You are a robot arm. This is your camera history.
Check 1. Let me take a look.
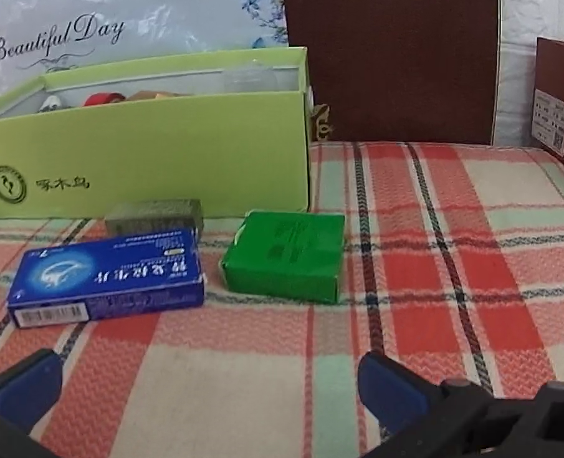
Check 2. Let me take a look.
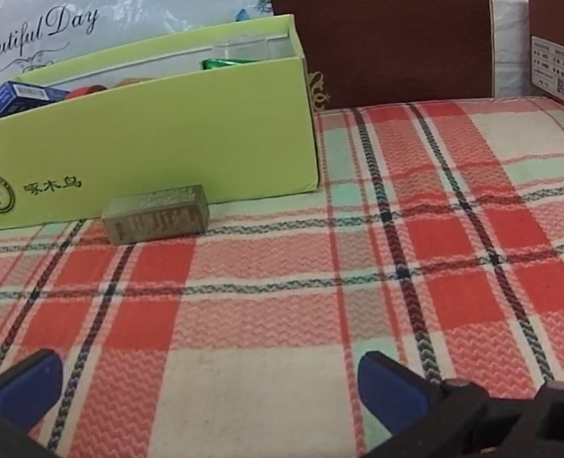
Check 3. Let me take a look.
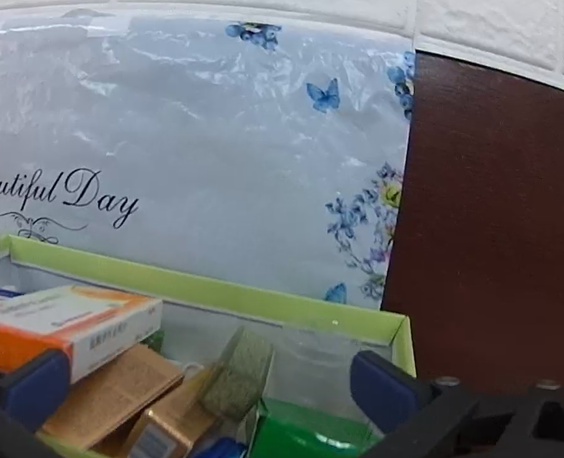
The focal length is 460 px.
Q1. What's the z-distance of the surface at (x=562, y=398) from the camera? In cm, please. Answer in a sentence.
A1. The distance from the camera to the surface at (x=562, y=398) is 8.0 centimeters.

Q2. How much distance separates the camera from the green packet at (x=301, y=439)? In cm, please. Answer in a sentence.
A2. Relative to the camera, the green packet at (x=301, y=439) sits at a depth of 16.9 centimeters.

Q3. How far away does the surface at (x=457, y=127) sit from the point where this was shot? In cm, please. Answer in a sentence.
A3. From where the picture was taken, the surface at (x=457, y=127) is about 24.4 centimeters away.

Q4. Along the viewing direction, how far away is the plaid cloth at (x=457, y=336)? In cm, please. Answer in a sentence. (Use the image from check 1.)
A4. The plaid cloth at (x=457, y=336) has a depth from the camera of 21.9 centimeters.

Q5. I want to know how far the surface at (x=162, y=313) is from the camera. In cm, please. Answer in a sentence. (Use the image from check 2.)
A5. The estimated depth of the surface at (x=162, y=313) from the camera is 21.9 centimeters.

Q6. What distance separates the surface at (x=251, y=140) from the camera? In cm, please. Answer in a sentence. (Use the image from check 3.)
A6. The distance from the camera to the surface at (x=251, y=140) is 25.9 centimeters.

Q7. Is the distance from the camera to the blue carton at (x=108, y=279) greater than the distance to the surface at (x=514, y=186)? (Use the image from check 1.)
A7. nope

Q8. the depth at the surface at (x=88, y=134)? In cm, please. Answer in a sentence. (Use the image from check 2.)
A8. The range from the camera to the surface at (x=88, y=134) is 26.6 centimeters.

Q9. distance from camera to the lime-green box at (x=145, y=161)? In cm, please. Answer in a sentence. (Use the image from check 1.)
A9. In camera coordinates, the lime-green box at (x=145, y=161) has a depth of 29.7 centimeters.

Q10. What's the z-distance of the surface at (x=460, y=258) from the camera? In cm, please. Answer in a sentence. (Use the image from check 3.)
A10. Relative to the camera, the surface at (x=460, y=258) sits at a depth of 25.8 centimeters.

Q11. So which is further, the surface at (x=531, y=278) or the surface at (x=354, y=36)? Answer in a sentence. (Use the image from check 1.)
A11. Between the surface at (x=531, y=278) and the surface at (x=354, y=36), the object deeper in the scene is the surface at (x=354, y=36).

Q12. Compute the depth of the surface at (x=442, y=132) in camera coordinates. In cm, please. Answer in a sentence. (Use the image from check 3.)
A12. From where the picture was taken, the surface at (x=442, y=132) is about 24.6 centimeters away.

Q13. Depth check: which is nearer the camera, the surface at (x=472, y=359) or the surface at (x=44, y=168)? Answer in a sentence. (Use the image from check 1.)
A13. Between the surface at (x=472, y=359) and the surface at (x=44, y=168), the one more in the foreground is the surface at (x=472, y=359).

